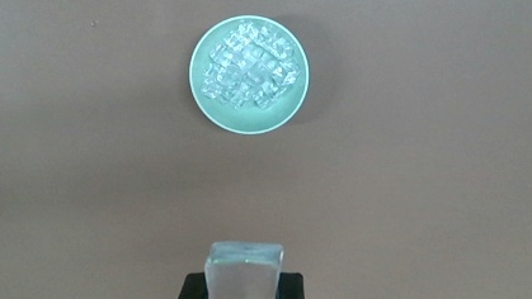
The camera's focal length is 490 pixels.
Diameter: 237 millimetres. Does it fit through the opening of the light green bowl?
no
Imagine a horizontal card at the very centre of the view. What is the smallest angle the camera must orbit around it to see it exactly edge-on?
73 deg
